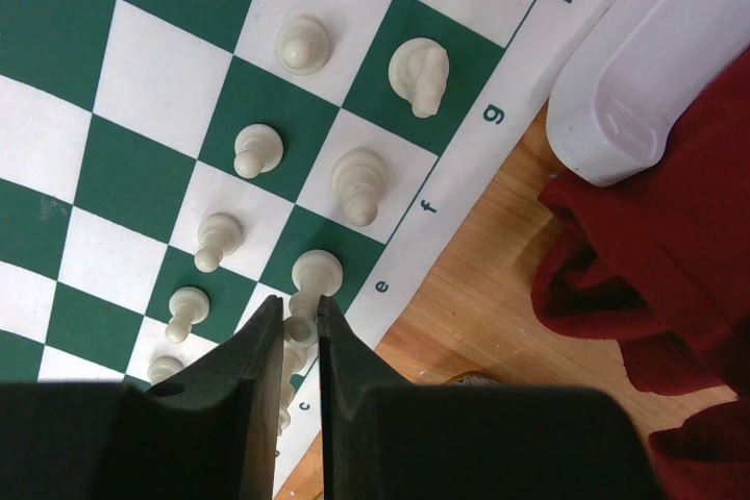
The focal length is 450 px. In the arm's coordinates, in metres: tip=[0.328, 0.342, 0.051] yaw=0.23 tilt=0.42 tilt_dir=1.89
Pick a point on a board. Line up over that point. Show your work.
Board: at (71, 106)
Going straight down, the gripper lands at: (305, 279)
Error right in the image: about -0.077 m
Error up in the image: about 0.060 m
Image right, in the arm's axes = (cos(yaw), sin(yaw)) = (cos(0.23), sin(0.23)) = (0.974, 0.228)
Image up, in the arm's axes = (-sin(yaw), cos(yaw)) = (-0.228, 0.974)
Move = error right * image right + error up * image up = -0.077 * (0.974, 0.228) + 0.060 * (-0.228, 0.974) = (-0.089, 0.041) m
New position = tip + move = (0.328, 0.342) + (-0.089, 0.041) = (0.239, 0.383) m
Length of the move = sqrt((-0.089)^2 + 0.041^2) = 0.098 m
Lined up to begin with (within 0.02 m)? 0.098 >= 0.02, so no
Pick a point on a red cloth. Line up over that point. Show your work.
Red cloth: at (650, 280)
Going straight down, the gripper lands at: (305, 279)
Error right in the image: about 0.090 m
Error up in the image: about 0.026 m
Image right, in the arm's axes = (cos(yaw), sin(yaw)) = (cos(0.23), sin(0.23)) = (0.974, 0.228)
Image up, in the arm's axes = (-sin(yaw), cos(yaw)) = (-0.228, 0.974)
Move = error right * image right + error up * image up = 0.090 * (0.974, 0.228) + 0.026 * (-0.228, 0.974) = (0.082, 0.046) m
New position = tip + move = (0.328, 0.342) + (0.082, 0.046) = (0.410, 0.388) m
Length of the move = sqrt(0.082^2 + 0.046^2) = 0.094 m
Lined up to begin with (within 0.02 m)? 0.094 >= 0.02, so no
